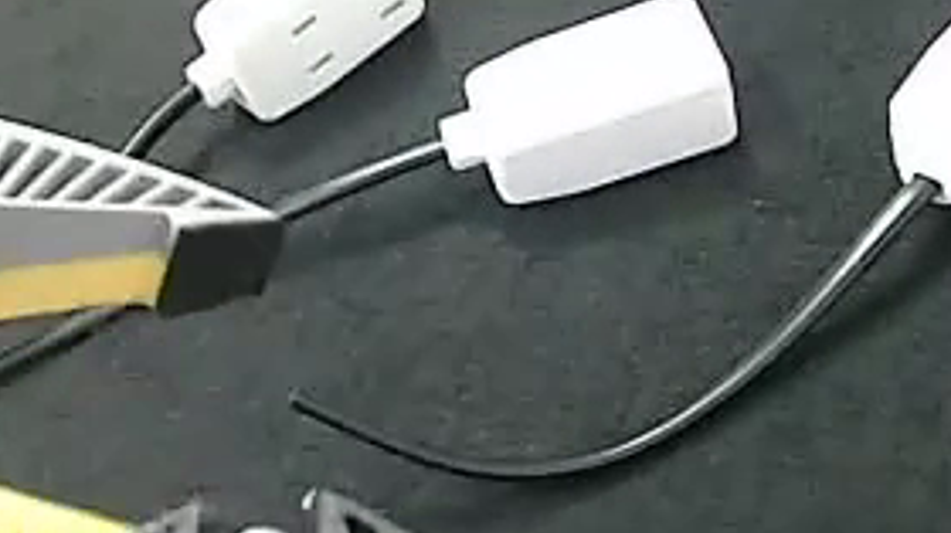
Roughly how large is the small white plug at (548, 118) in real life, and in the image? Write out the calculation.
Physical span ≈ 6.1 cm
Opposite edges: (447, 152), (724, 60)
Span in the image = √((724 - 447)² + (152 - 60)²) = 292 px
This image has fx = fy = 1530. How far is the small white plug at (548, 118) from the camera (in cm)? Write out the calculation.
Depth = focal length × physical span / span in the image = 1530 × 6.1 / 292 = 32.0 cm
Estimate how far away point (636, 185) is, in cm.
32.3
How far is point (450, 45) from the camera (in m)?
0.37
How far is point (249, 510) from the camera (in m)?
0.30
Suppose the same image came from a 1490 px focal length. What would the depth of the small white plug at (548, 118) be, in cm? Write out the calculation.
Depth = focal length × physical span / span in the image = 1490 × 6.1 / 292 = 31.1 cm
